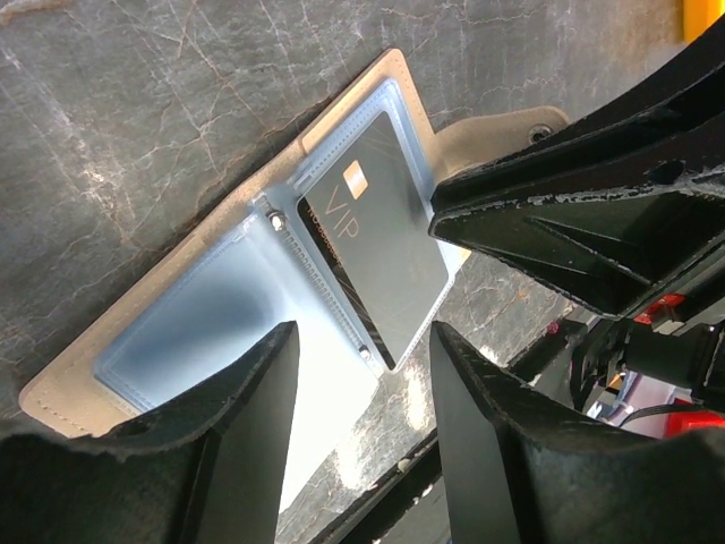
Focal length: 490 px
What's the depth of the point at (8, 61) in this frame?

10.2 centimetres

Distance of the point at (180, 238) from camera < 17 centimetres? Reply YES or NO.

YES

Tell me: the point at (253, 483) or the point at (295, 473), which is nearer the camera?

the point at (253, 483)

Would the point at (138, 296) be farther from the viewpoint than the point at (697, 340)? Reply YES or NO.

NO

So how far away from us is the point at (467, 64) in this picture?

21.0 centimetres

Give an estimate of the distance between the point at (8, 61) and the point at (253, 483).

9.9 centimetres

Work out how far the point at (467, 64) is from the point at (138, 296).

16.2 centimetres

